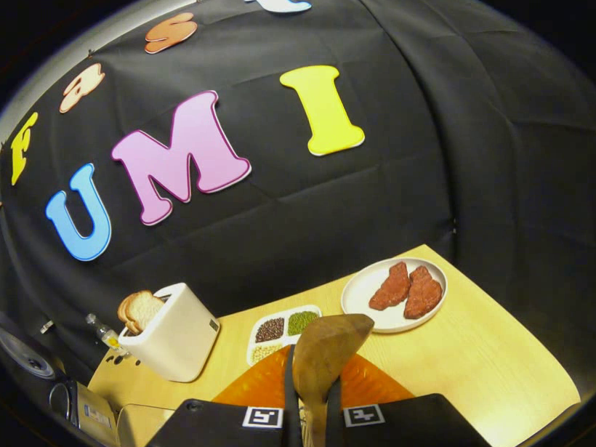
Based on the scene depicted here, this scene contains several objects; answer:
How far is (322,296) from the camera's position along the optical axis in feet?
1.601

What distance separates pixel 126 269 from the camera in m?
0.578

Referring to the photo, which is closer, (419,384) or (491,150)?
(419,384)

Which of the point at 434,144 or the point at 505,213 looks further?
the point at 434,144

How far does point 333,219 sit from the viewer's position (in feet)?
2.072

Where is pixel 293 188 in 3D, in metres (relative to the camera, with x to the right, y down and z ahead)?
(-0.013, -0.103, 0.598)

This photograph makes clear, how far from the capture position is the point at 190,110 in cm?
50.7

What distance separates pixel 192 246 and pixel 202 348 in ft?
1.026

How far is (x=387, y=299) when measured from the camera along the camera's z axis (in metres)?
0.373

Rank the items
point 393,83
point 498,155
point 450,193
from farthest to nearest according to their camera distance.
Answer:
point 450,193 > point 393,83 > point 498,155

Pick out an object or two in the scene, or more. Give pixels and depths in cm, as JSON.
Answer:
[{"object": "spoon", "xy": [326, 348], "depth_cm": 8.1}, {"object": "toaster", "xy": [174, 333], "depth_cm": 35.5}]

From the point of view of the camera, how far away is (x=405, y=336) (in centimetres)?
29.4

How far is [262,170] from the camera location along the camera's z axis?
57.6 centimetres

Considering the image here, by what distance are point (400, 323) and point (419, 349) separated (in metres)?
0.064

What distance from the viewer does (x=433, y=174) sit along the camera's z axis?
0.640 m

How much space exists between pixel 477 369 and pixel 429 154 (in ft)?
2.217

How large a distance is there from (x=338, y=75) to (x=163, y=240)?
28.75 inches

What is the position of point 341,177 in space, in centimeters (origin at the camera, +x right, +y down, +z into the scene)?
(11.7, -14.1, 60.8)
